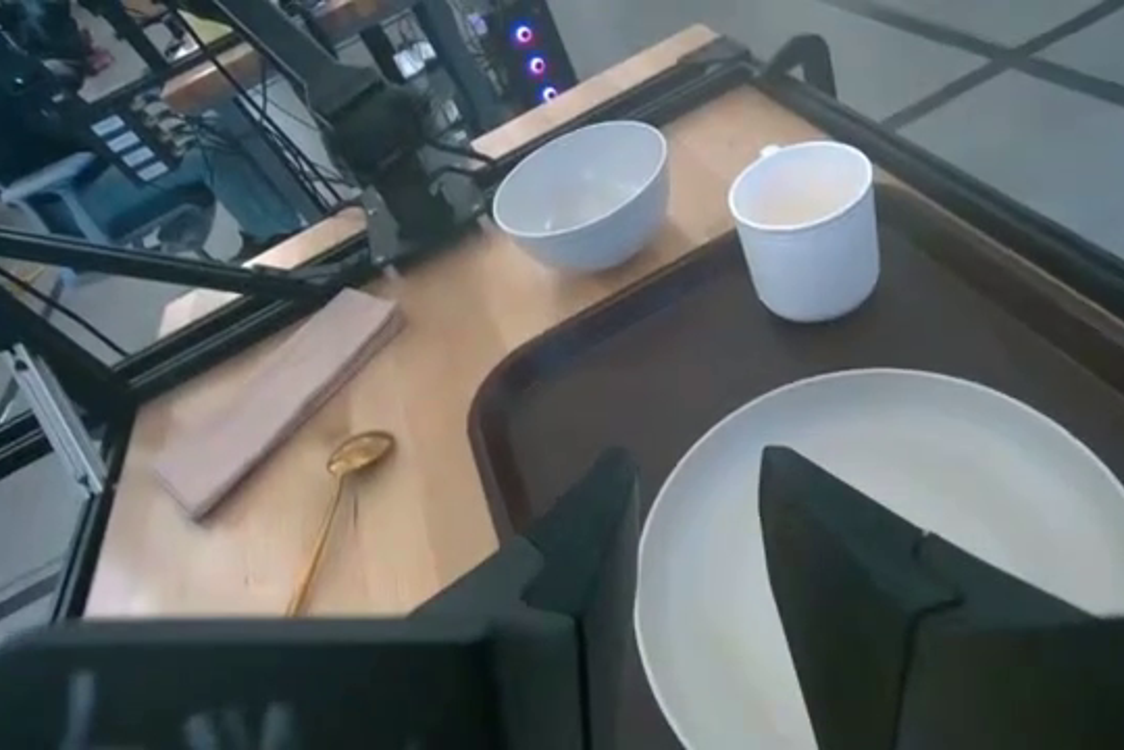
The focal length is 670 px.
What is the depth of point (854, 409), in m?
0.365
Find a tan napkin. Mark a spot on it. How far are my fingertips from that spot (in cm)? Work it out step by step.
Where the fingertips would meet: pixel (704, 487), depth ≈ 10.9 cm
Tan napkin: pixel (211, 455), depth ≈ 56.6 cm
Ahead = object depth - fingertip depth = 56.6 - 10.9 = 45.7 cm
Right of the fingertips ≈ -37.6 cm
Down from the fingertips ≈ 5.2 cm
Total distance = √(ahead² + right² + down²) = √(45.7² + (-37.6)² + 5.2²) = 59.4 cm
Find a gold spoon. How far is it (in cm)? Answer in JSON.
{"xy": [367, 446], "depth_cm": 50.9}
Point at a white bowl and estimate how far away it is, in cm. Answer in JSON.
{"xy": [581, 198], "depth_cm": 60.1}
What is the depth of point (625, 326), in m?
0.513
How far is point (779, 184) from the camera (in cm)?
44.1
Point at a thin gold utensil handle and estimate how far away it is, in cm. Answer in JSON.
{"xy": [325, 528], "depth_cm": 47.4}
